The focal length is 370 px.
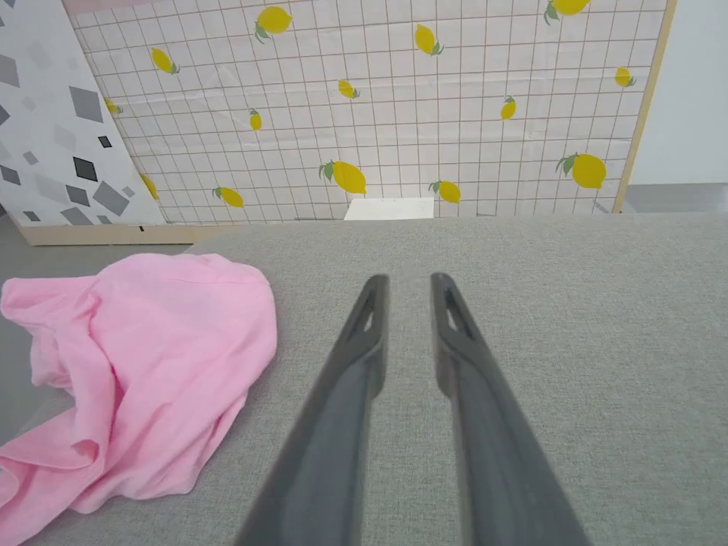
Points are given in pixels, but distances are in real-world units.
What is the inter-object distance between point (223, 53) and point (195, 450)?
2.835ft

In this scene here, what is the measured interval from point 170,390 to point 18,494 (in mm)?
109

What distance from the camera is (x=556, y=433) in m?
0.219

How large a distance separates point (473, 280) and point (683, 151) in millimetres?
1036

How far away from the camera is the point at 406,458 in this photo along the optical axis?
22.5 centimetres

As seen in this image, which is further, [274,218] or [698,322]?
[274,218]

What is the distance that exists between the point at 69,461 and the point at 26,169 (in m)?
1.239

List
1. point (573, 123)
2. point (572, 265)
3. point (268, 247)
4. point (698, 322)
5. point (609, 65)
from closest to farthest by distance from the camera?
point (698, 322) → point (572, 265) → point (268, 247) → point (609, 65) → point (573, 123)

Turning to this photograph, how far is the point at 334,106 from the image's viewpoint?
0.862 m

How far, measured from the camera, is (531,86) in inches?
29.94

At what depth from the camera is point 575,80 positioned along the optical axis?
737 mm

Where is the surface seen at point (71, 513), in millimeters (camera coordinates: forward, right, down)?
(236, -179, 148)

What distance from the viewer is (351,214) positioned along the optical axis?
3.130ft

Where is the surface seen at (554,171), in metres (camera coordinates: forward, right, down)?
(0.862, 0.459, -0.248)

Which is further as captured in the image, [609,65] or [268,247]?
[609,65]

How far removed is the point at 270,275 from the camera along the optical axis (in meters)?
0.399

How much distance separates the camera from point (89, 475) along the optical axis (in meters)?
0.230

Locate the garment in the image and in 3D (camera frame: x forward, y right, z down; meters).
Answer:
(155, 356), at (0.257, -0.138, 0.055)
